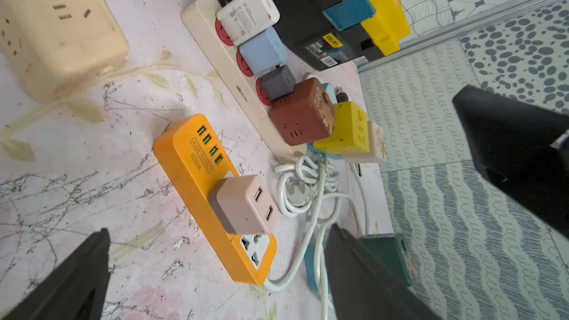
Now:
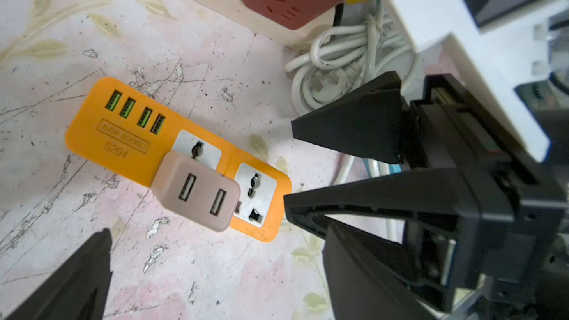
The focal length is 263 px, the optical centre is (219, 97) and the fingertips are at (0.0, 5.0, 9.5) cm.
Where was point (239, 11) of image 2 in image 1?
[262, 120]
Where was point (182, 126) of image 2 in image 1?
[230, 168]
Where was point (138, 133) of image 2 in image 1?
[208, 158]
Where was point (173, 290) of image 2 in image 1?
[176, 309]
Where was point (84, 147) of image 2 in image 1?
[180, 149]
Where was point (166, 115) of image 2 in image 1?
[224, 157]
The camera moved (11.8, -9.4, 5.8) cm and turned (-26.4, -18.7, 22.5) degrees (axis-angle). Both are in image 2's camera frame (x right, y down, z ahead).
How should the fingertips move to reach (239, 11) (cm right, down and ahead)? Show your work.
Match in image 1: (262, 120)
Lens distortion: small
Corrected for the turn = (262, 120) rotated by (26.4, 18.7, -22.5) degrees = (347, -52)
Shift in x = 347 − 239 = 108 px
Pixels from centre = 347 − 219 = 128 px
Depth = (focal length × move right − pixels from centre × move ahead) ÷ shift = (263 × 11.8 − 128 × 5.8) ÷ 108 = (3103.4 − 742.4) ÷ 108 = 2361 ÷ 108 = 21.9 cm
Right of the camera ≈ 1.7 cm
Down from the camera ≈ -6.7 cm
Offset = (right, down, depth) − fingertips = (1.7, -6.7, 21.9) − (0.0, 5.0, 9.5) = (1.7, -11.7, 12.4) cm
If I closed now, would that point be between the fingertips? no
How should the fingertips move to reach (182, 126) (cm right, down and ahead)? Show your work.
Match in image 1: (230, 168)
Lens distortion: small
Corrected for the turn = (230, 168) rotated by (26.4, 18.7, -22.5) degrees = (323, 19)
Shift in x = 323 − 182 = 141 px
Pixels from centre = 323 − 219 = 104 px
Depth = (focal length × move right − pixels from centre × move ahead) ÷ shift = (263 × 11.8 − 104 × 5.8) ÷ 141 = (3103.4 − 603.2) ÷ 141 = 2500.2 ÷ 141 = 17.7 cm
Right of the camera ≈ -2.5 cm
Down from the camera ≈ 1.8 cm
Offset = (right, down, depth) − fingertips = (-2.5, 1.8, 17.7) − (0.0, 5.0, 9.5) = (-2.5, -3.2, 8.2) cm
If I closed now, would that point be between the fingertips? no
